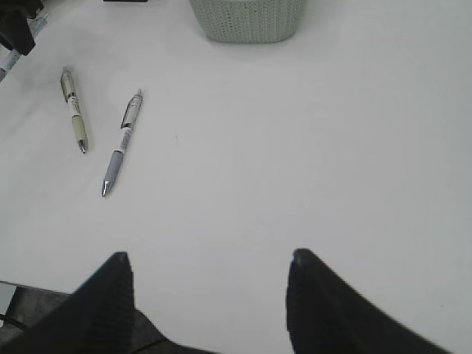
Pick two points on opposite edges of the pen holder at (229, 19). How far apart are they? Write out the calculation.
True size ≈ 12.2 cm
Opposite edges: (198, 20), (298, 20)
Size in pixels = 298 - 198 = 100 px
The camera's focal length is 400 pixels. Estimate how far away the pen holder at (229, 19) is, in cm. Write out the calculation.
Depth = focal length · true size / size in pixels = 400 · 12.2 / 100 = 48.8 cm
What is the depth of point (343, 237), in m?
0.380
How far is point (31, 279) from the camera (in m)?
0.411
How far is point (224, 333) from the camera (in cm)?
35.7
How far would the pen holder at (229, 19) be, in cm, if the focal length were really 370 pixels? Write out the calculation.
Depth = focal length · true size / size in pixels = 370 · 12.2 / 100 = 45.1 cm
